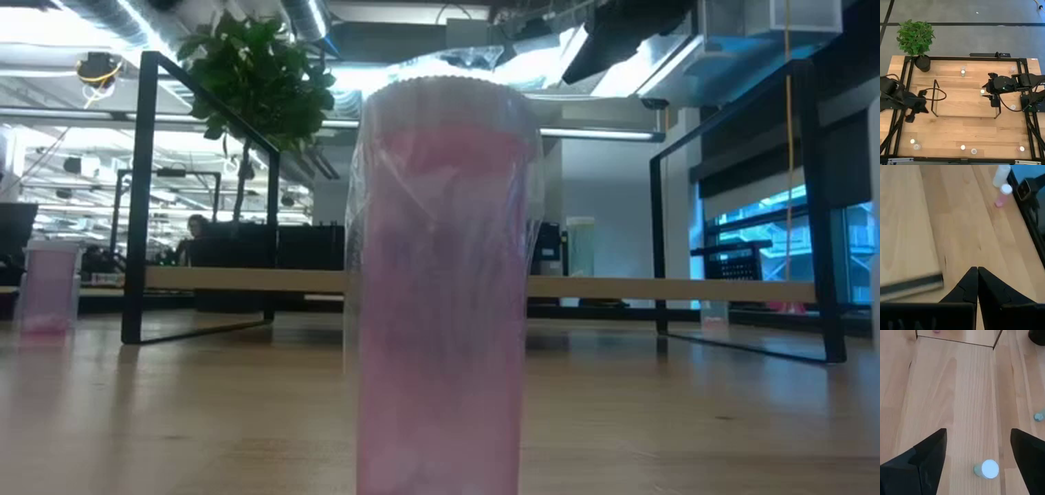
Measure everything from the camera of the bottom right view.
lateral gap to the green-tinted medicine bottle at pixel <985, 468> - Right by 2.0 cm
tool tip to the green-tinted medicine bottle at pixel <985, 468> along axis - 7.8 cm
